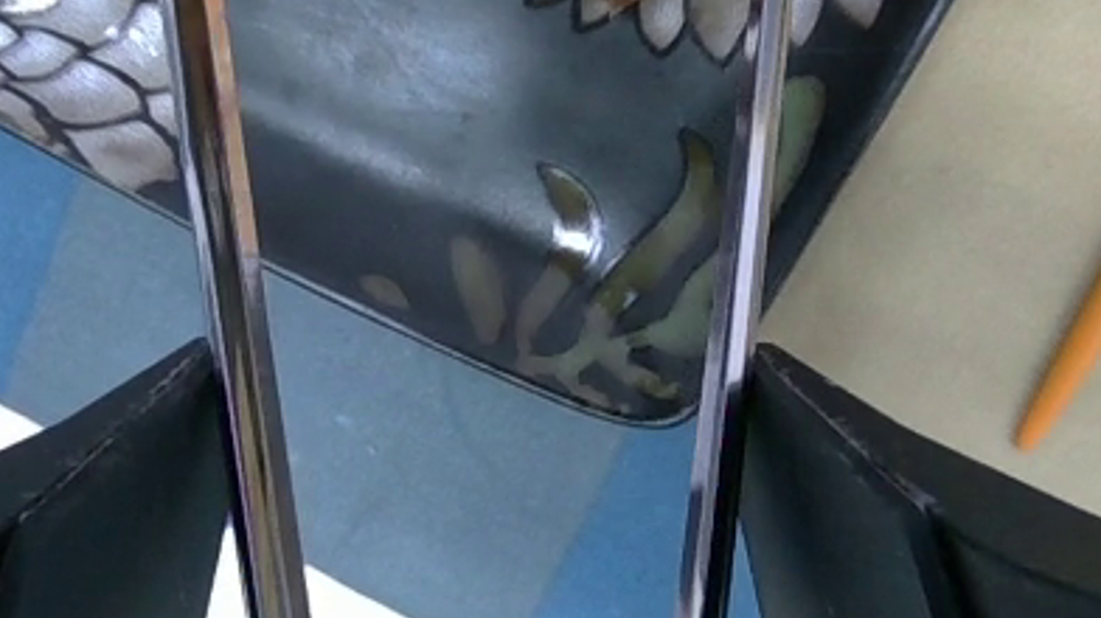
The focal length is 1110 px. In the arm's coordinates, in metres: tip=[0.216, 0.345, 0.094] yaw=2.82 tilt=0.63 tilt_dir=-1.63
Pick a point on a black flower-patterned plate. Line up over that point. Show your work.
Black flower-patterned plate: at (405, 102)
Where the gripper would land: (558, 216)
Offset right in the image ≈ -0.033 m
Offset up in the image ≈ 0.023 m
Image right, in the arm's axes = (cos(yaw), sin(yaw)) = (cos(2.82), sin(2.82)) = (-0.949, 0.316)
Image up, in the arm's axes = (-sin(yaw), cos(yaw)) = (-0.316, -0.949)
Move = offset right × image right + offset up × image up = -0.033 × (-0.949, 0.316) + 0.023 × (-0.316, -0.949) = (0.024, -0.032) m
Target = tip + move = (0.216, 0.345) + (0.024, -0.032) = (0.240, 0.313) m
Distance to move = √(0.024² + (-0.032)²) = 0.040 m
Lined up before moving (within 0.02 m)? 0.040 ≥ 0.02, so no
